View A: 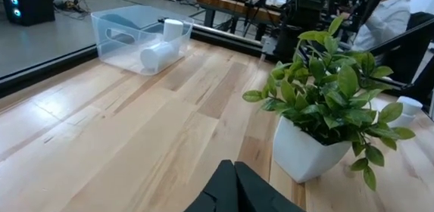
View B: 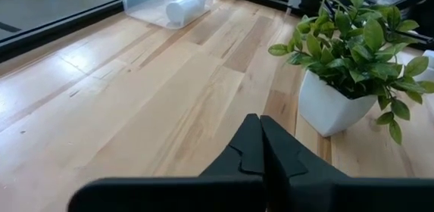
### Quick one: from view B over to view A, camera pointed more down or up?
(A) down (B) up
B

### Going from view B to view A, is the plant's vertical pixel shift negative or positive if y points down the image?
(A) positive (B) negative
A

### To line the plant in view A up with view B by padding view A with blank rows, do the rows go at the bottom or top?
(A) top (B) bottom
B

